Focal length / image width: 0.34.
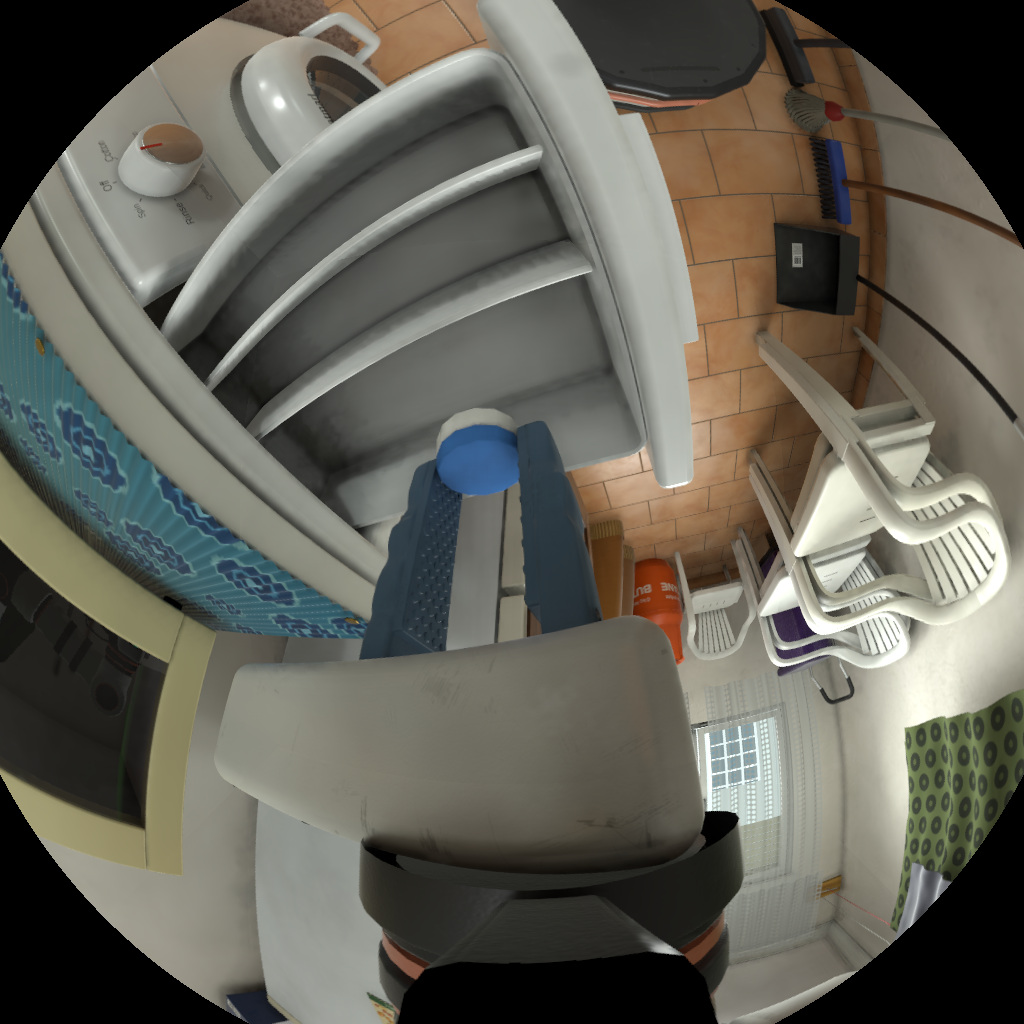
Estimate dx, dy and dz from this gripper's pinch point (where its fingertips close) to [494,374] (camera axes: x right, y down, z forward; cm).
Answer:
(-1.6, -6.1, 6.9)

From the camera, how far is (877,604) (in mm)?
598

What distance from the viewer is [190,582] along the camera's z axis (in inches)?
6.55

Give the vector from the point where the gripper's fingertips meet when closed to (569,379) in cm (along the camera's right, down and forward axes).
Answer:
(3.1, -5.8, 6.8)

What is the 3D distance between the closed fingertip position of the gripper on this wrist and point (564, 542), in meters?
0.06

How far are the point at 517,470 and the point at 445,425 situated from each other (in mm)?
32

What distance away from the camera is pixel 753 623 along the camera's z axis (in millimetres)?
1637

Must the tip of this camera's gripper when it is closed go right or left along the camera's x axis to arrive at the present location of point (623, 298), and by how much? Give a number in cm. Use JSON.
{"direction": "right", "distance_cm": 3.0}

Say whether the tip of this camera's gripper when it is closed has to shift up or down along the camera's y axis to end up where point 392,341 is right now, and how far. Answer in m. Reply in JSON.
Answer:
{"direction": "up", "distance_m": 0.043}

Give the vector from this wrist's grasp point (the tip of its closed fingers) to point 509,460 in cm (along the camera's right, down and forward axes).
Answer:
(-0.6, 0.6, -0.9)

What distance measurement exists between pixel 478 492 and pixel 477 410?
0.03 metres

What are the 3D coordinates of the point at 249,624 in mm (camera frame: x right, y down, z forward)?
(-224, 96, 226)

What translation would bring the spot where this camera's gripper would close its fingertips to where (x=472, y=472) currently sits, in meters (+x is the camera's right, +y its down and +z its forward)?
(-0.020, 0.010, -0.006)

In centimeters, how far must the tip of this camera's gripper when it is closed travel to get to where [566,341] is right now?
9.3

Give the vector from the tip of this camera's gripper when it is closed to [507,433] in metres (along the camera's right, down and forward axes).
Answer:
(-0.007, -0.003, -0.013)

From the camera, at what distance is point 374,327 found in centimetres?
16.9

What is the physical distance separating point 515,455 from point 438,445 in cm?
3.0

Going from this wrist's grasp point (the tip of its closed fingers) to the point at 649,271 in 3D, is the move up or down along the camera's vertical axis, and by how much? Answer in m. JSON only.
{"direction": "up", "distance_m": 0.048}

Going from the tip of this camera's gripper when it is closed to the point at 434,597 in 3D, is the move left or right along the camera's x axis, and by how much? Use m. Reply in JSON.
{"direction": "left", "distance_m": 0.029}

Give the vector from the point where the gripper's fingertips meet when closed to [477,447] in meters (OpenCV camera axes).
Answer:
(-0.017, 0.002, -0.017)
